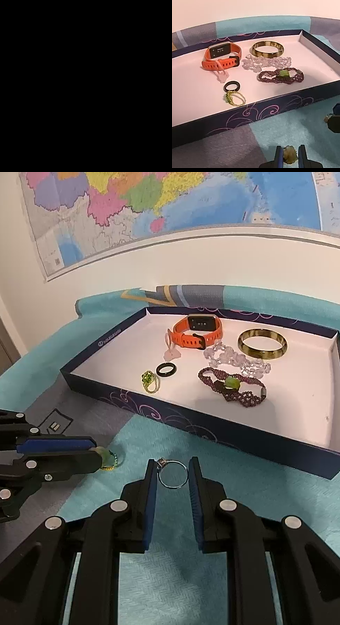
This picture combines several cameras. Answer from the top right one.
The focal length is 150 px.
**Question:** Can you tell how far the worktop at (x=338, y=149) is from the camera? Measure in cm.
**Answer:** 13.4 cm

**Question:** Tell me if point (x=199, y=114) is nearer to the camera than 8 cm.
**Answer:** Nope

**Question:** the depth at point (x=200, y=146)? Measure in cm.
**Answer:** 14.6 cm

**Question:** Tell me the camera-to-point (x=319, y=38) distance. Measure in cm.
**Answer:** 34.8 cm

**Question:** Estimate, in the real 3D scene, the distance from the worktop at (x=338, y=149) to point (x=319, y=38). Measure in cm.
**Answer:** 29.1 cm

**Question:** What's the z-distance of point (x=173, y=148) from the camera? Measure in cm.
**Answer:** 14.3 cm

